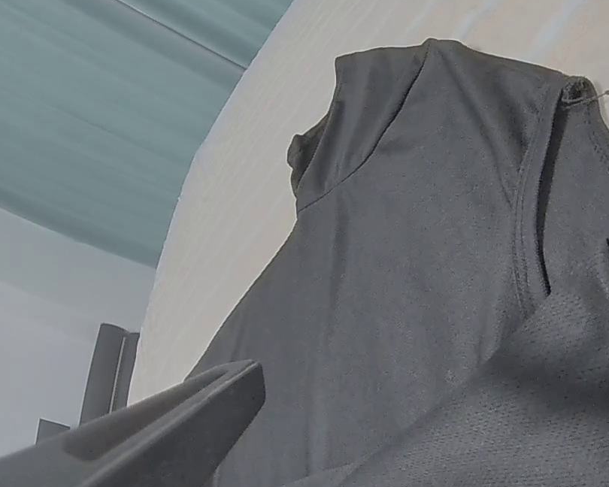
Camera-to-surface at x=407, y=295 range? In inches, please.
7.9

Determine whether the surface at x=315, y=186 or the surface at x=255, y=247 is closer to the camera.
surface at x=315, y=186

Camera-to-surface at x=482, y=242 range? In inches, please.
6.4

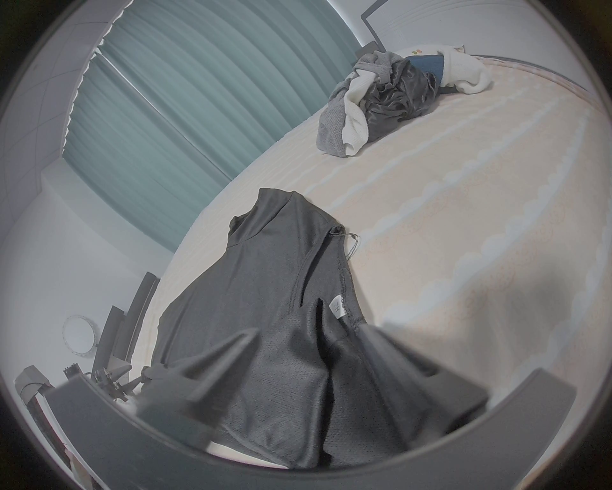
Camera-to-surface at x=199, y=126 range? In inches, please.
44.7

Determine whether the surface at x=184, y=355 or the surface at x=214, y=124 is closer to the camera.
surface at x=184, y=355

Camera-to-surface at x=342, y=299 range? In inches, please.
4.8

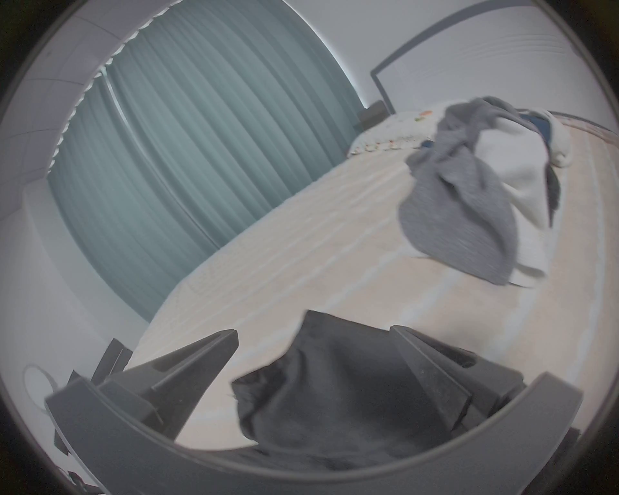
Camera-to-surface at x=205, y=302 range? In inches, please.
17.7

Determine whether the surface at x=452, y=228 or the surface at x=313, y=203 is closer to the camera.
surface at x=452, y=228

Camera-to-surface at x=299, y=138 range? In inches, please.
45.4

